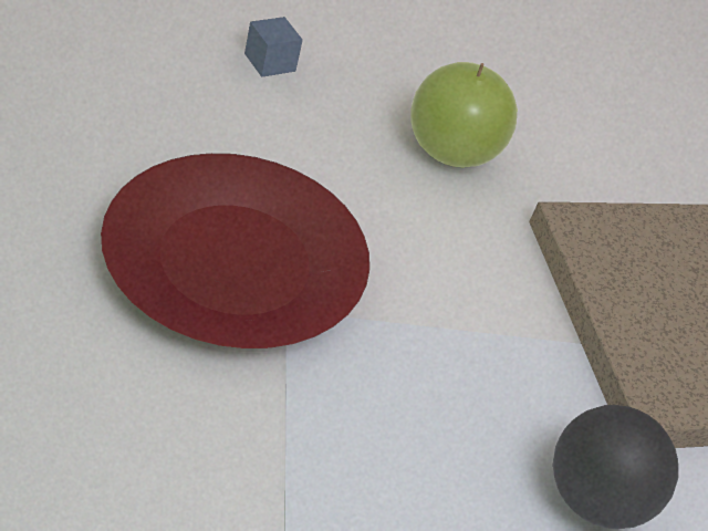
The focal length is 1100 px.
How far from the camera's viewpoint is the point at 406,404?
63.9 centimetres

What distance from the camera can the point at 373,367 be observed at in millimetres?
653

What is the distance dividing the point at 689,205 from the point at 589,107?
13.9 cm

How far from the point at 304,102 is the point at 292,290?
19.5 centimetres

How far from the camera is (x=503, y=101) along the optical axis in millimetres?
760

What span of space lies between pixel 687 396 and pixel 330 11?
1.436ft

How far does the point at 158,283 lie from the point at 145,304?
2.6 centimetres

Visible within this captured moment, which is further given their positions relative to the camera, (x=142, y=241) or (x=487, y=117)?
(x=487, y=117)

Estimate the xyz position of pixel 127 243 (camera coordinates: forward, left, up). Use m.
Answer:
(0.661, 0.136, 0.013)

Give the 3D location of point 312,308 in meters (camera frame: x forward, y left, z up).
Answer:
(0.660, 0.025, -0.026)

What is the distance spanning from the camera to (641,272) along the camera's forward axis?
731mm

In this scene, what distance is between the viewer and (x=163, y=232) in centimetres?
68.5

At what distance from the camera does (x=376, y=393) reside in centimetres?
64.0

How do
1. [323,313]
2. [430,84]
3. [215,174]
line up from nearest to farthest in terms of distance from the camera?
[323,313] → [215,174] → [430,84]

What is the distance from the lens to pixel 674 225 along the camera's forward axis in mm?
773

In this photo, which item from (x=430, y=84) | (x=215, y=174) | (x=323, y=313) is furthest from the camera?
(x=430, y=84)

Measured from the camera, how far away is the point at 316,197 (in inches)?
28.44

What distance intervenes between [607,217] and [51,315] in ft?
1.247

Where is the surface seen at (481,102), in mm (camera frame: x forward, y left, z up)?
(752, -88, 112)

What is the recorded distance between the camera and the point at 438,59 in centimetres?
89.2

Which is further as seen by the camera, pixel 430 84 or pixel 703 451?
pixel 430 84

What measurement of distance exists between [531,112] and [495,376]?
281mm
